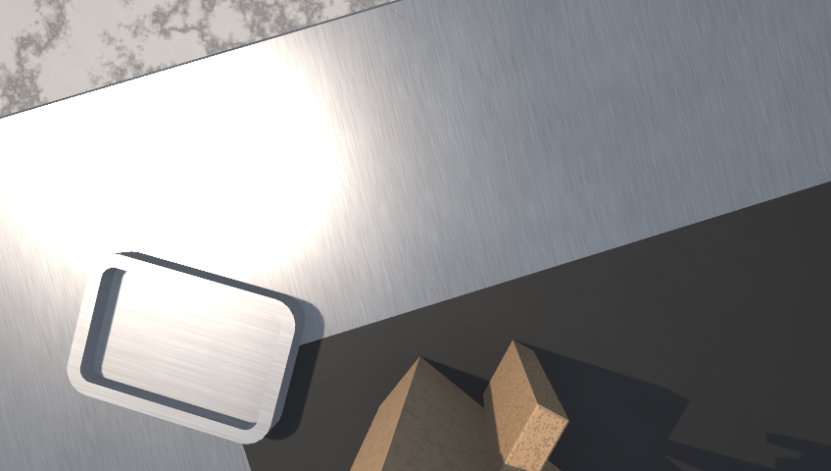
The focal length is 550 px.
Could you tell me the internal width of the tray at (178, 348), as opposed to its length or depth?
6.4 cm
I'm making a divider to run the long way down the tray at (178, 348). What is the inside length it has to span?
10.1 cm
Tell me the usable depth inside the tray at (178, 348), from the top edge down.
1.0 cm
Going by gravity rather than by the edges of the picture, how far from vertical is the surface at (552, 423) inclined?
90°
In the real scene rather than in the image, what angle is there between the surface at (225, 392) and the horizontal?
0°
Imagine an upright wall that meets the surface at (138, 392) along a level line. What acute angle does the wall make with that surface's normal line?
85°
